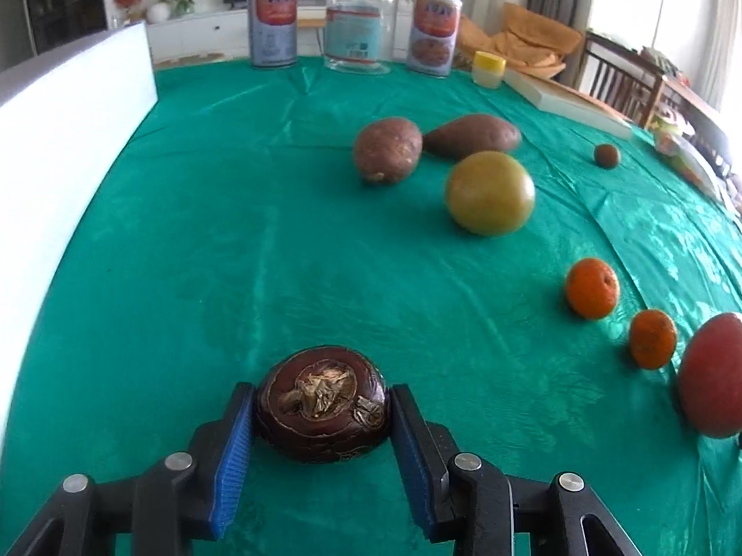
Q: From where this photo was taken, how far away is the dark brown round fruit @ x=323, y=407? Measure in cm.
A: Estimated at 9.9 centimetres.
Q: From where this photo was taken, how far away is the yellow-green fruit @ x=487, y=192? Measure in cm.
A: Estimated at 16.4 centimetres.
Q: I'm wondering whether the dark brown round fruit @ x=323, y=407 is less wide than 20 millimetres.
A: No
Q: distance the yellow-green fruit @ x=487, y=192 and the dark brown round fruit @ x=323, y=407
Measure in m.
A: Approximately 0.137 metres.
